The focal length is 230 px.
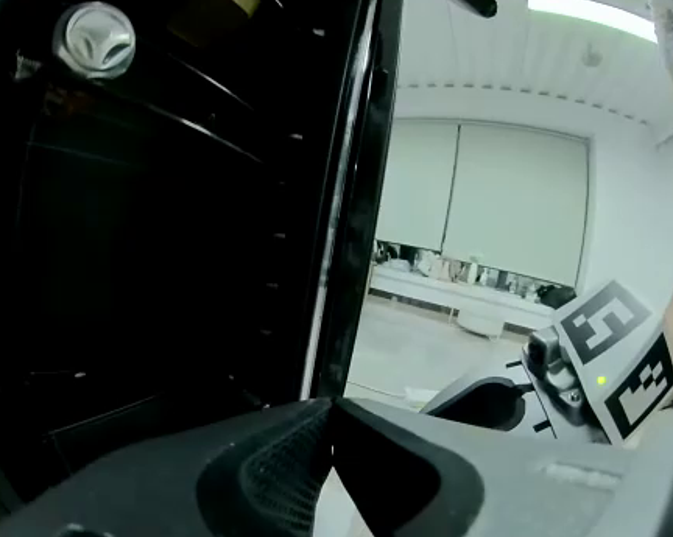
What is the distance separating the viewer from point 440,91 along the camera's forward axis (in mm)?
2663

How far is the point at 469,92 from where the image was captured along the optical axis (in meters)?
2.497

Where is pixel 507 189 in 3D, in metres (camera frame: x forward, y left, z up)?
(2.615, -2.218, 1.057)

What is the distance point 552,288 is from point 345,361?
10.916 ft

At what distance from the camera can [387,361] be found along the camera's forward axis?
3.985 feet

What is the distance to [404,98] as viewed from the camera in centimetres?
292.0

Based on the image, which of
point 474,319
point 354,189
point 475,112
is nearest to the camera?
point 354,189

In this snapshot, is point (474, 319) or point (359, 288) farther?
point (474, 319)

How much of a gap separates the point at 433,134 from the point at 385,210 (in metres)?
1.319

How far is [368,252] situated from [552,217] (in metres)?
3.444

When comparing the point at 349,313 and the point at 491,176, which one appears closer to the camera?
the point at 349,313

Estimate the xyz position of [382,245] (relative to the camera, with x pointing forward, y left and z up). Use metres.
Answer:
(3.304, -0.652, 0.335)

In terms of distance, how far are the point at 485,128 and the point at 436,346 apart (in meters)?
3.030

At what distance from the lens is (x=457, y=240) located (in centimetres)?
292.3

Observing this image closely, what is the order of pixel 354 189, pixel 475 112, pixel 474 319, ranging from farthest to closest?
pixel 475 112, pixel 474 319, pixel 354 189

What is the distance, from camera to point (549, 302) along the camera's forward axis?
2.235 m

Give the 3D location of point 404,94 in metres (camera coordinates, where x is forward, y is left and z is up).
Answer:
(2.886, -0.962, 2.506)

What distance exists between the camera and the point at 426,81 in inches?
102.34

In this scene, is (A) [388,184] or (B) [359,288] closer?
(B) [359,288]

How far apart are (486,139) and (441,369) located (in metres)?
3.139

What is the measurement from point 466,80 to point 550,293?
2.886m

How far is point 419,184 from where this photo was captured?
3119mm

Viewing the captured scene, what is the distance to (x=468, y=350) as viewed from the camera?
156.2 centimetres
